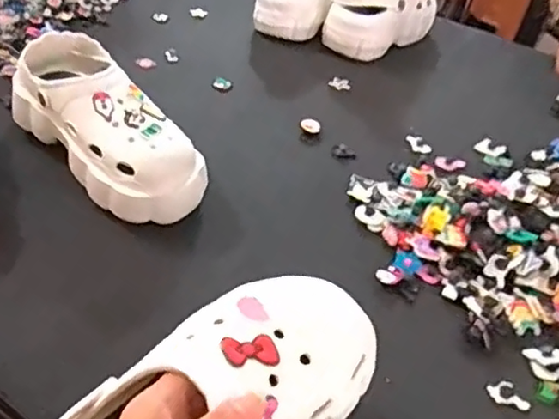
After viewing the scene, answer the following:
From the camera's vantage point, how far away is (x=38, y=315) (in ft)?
1.67

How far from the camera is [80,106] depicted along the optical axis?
0.58 m

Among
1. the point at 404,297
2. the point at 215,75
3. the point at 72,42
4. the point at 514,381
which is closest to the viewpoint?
the point at 514,381

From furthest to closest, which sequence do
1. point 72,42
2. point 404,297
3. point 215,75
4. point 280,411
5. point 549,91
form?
point 549,91, point 215,75, point 72,42, point 404,297, point 280,411

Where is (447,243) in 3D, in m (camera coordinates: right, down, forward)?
(0.155, 0.033, 0.633)

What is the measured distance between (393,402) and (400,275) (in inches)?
5.23

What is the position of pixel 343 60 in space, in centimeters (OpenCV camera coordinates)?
(8.6, -21.9, 95.2)

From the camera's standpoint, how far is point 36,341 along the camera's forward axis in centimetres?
49.8

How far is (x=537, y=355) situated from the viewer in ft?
1.84

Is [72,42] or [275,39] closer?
[72,42]

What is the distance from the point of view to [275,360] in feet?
1.19

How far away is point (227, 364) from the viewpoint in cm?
35.0

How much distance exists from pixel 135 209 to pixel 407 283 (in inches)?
10.33

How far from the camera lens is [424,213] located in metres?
0.65

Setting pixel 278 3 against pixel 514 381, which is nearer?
pixel 514 381

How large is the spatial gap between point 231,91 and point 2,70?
30.1 cm

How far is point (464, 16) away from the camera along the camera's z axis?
1546mm

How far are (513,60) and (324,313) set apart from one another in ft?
2.48

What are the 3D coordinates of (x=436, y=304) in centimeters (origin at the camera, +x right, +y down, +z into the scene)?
(13.5, 8.6, 58.8)

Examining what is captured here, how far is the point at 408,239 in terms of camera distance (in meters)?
0.63

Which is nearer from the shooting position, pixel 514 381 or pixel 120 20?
pixel 514 381

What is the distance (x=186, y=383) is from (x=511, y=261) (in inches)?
15.78

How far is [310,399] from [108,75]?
1.293 feet
